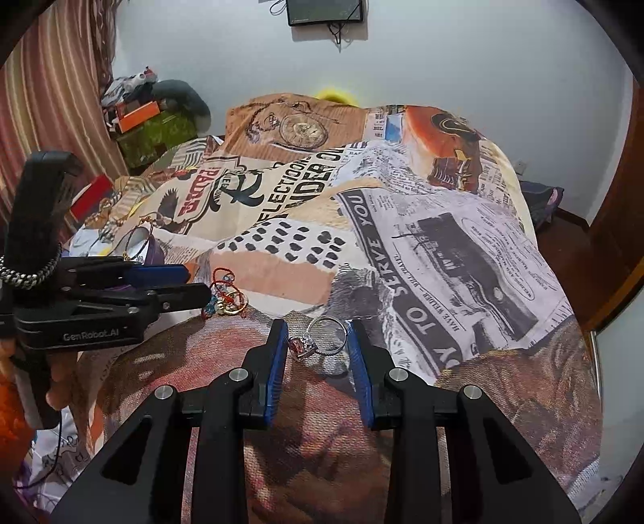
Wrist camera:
Q: What's the camera depth reading for the spot at pixel (426,198)?
A: It's about 295 millimetres away.
Q: What's the camera depth reading for the spot at pixel (487,323)?
A: It's about 157 millimetres away.
Q: What's the camera depth reading for the spot at pixel (355,190)?
A: It's about 263 millimetres away.
Q: What's the camera depth reading for the spot at pixel (197,331)?
A: It's about 161 millimetres away.
Q: What's the camera depth reading for the spot at pixel (420,266)?
A: It's about 215 millimetres away.
Q: What's the camera depth reading for the spot at pixel (416,94)?
A: It's about 1031 millimetres away.
Q: Find the depth of the spot at pixel (211,80).
A: It's about 1210 millimetres away.
